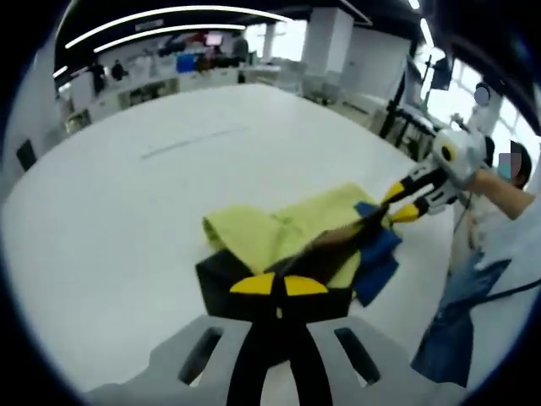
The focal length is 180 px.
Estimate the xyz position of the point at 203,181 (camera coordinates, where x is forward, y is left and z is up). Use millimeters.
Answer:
(282, 124, 29)

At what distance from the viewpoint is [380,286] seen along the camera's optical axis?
0.18 meters

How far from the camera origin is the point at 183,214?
0.23m

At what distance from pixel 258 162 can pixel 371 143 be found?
0.41 meters

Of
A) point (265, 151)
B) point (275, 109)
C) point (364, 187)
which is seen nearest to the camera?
point (364, 187)

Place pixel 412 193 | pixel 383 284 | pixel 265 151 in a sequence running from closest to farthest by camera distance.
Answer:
pixel 383 284 < pixel 412 193 < pixel 265 151

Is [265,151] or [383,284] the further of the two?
[265,151]

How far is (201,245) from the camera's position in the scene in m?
0.20

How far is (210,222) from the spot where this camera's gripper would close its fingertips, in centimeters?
9.4

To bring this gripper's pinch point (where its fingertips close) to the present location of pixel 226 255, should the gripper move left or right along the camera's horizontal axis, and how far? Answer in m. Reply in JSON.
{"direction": "left", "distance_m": 0.053}

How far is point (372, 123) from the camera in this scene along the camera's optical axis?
5.901ft

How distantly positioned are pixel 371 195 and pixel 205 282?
1.038 ft

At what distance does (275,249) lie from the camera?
0.626 ft

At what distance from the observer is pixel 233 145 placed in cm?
37.7

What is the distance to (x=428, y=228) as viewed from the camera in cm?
27.5

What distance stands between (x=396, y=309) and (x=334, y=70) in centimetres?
416.1

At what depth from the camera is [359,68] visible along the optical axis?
3.40 meters

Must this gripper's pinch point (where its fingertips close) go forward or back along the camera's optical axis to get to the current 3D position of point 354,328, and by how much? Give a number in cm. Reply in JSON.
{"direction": "back", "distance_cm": 7.4}

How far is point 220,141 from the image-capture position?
1.250 feet

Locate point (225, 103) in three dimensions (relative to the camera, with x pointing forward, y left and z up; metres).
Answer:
(0.596, 0.198, 0.362)

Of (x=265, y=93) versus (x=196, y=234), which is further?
(x=265, y=93)

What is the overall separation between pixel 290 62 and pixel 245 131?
2.08m

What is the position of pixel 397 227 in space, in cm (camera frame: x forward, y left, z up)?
(26.9, -21.7, -5.1)

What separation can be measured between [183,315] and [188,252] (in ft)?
0.26

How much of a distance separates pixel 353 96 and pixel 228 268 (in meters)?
5.23

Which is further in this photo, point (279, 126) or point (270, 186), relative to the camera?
point (279, 126)

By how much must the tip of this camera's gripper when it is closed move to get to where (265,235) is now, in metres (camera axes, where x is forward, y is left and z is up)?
(0.068, 0.011, 0.011)
